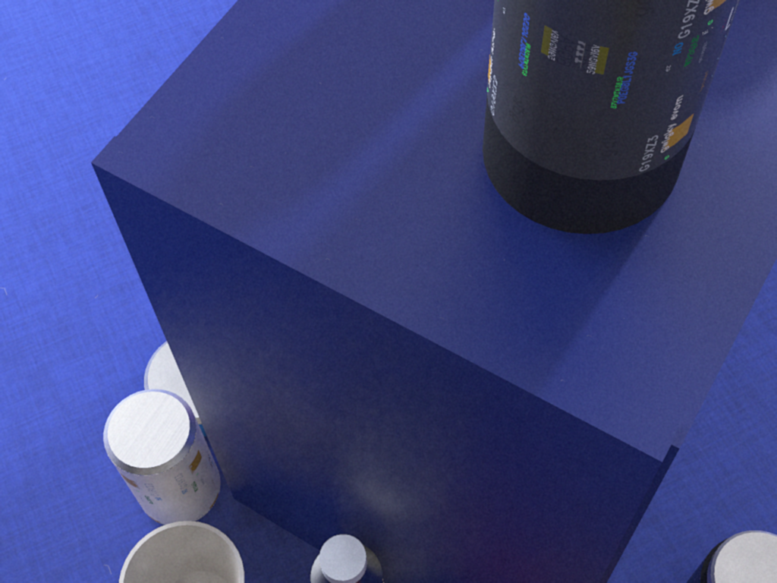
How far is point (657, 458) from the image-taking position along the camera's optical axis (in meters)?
0.43

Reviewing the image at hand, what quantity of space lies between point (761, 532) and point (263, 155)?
454mm

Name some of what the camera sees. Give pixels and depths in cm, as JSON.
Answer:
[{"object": "can", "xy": [162, 456], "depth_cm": 78.8}]

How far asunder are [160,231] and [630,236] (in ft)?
0.70

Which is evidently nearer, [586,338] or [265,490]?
[586,338]

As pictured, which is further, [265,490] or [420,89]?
[265,490]

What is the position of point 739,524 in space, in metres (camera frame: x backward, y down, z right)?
(-0.879, 0.182, 0.274)

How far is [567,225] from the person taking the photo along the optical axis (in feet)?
1.57

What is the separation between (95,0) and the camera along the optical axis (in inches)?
46.04

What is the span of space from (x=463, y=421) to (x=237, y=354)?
0.509 feet

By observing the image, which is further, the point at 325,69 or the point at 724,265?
the point at 325,69

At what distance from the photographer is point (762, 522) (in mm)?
880

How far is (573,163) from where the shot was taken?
1.445ft

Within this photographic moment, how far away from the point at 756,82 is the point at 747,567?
364mm

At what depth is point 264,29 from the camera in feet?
1.78

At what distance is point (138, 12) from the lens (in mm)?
1160

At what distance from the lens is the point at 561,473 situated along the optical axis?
1.614 feet

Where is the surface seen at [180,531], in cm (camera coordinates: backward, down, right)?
(-81.7, 17.4, -15.1)
